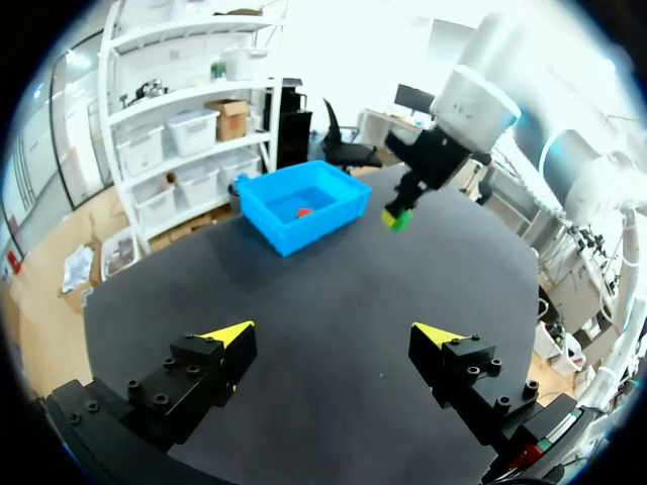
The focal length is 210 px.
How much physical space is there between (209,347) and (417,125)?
2768 mm

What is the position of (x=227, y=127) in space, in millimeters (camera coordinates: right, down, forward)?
(-664, -760, 1080)

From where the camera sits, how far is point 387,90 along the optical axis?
7.856 feet

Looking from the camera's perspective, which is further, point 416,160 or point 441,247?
point 441,247

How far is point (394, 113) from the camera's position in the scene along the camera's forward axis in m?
2.33

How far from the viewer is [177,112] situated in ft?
3.35

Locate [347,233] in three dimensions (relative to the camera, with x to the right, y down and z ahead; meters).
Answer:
(0.029, -0.028, 0.432)

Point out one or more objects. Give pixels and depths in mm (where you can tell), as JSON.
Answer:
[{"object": "green cube", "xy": [399, 222], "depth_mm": 335}, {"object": "box", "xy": [303, 234], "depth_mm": 364}, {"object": "red cube", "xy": [303, 213]}]

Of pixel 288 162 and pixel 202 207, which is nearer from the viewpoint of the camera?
pixel 202 207

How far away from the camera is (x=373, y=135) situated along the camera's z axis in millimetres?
2847

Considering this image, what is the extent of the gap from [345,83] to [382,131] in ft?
3.82

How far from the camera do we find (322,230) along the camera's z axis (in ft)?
1.32

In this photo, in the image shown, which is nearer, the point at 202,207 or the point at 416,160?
the point at 416,160

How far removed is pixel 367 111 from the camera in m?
2.28

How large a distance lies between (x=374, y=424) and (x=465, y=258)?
42.3 cm

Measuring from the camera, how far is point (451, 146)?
0.668 feet

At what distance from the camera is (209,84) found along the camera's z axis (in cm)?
84.8

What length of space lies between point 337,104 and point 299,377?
2.58m
